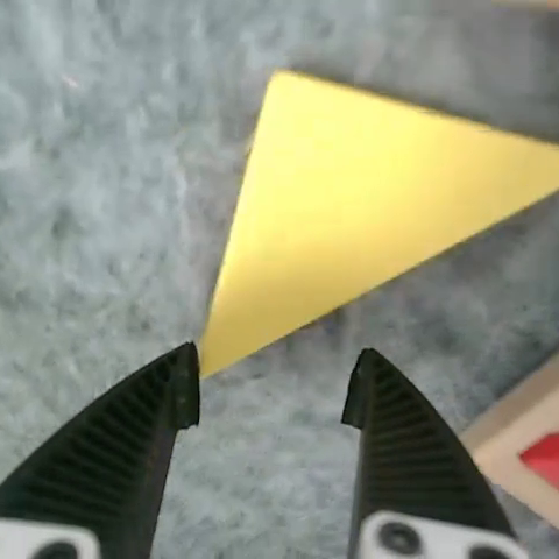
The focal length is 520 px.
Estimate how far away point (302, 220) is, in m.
0.11
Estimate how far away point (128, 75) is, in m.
0.11
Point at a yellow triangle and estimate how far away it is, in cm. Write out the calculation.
Pixel: (363, 183)
Edge pixels: (299, 75), (403, 271)
Size in pixels = √((403 − 299)² + (271 − 75)²) = 222 px
Real size ≈ 4.7 cm
Depth = focal length × real size ÷ size in pixels = 520 × 4.7 ÷ 222 = 11.0 cm
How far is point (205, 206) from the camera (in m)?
0.12
